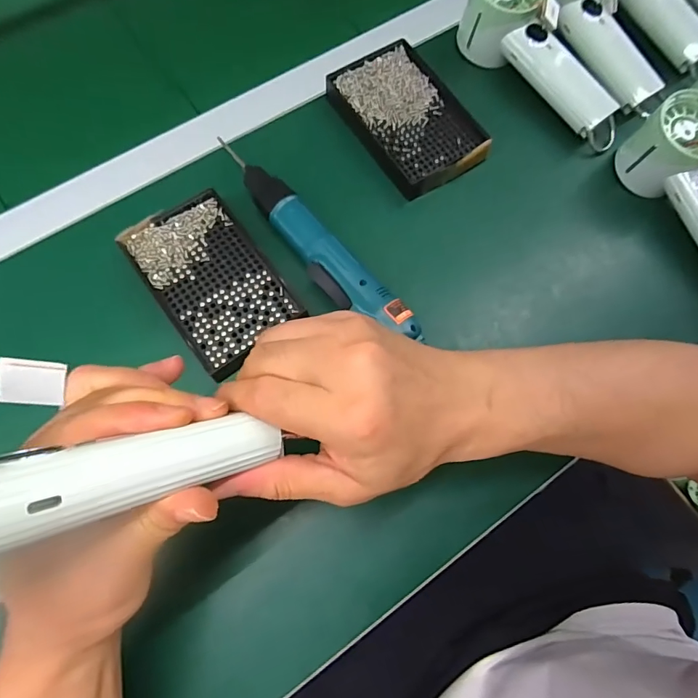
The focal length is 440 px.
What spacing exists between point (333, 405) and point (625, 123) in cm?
44.2

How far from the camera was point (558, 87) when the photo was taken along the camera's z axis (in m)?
0.406

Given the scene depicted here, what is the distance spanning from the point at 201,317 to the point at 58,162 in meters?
0.274

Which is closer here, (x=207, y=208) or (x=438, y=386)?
(x=438, y=386)

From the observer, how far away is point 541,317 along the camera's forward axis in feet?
1.194

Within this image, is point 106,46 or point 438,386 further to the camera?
point 106,46

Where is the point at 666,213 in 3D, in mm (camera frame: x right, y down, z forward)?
(281, -119, 381)

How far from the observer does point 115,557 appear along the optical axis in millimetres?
180

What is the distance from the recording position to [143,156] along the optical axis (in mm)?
410

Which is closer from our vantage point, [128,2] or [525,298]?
[525,298]

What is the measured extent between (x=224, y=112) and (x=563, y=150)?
324 mm

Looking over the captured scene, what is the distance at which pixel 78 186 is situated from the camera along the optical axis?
1.311ft

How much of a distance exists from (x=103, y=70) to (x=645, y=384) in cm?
59.0

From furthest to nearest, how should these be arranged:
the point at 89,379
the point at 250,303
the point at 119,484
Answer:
the point at 250,303 → the point at 89,379 → the point at 119,484

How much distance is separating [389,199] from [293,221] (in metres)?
0.097

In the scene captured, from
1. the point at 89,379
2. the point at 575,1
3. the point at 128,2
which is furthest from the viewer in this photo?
the point at 128,2

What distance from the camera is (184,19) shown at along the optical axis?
1.612 feet

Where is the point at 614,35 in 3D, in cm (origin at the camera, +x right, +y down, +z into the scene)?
(24.8, -29.2, 40.8)

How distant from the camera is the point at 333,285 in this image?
1.107ft

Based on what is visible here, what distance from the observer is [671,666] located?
279mm

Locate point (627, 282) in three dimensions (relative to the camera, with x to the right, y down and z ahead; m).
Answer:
(0.240, -0.057, 0.372)

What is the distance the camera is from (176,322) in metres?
0.350

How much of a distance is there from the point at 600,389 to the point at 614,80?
33.6 centimetres
